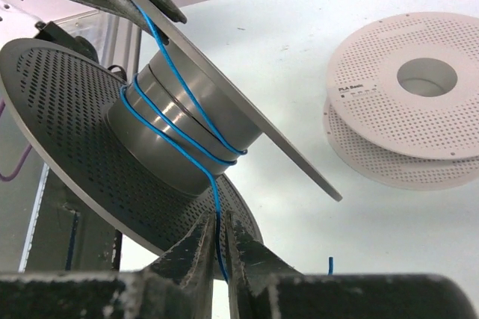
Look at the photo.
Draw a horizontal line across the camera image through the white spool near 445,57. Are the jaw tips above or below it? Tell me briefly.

In the camera image, the jaw tips are below the white spool near 445,57.

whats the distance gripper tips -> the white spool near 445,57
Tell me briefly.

33.1 cm away.

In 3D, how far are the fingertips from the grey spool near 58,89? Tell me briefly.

My estimate: 10.2 cm.

